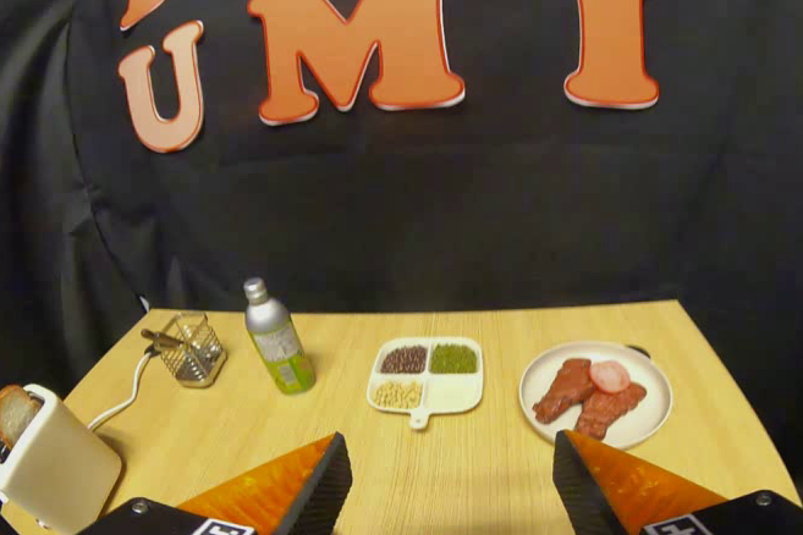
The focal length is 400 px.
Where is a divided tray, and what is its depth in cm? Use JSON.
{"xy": [428, 379], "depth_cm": 55.2}
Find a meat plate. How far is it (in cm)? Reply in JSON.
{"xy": [595, 393], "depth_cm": 48.0}
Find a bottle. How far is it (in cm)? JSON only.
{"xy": [278, 337], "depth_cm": 49.2}
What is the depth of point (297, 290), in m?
0.842
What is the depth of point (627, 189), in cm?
60.7
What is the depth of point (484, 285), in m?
0.761
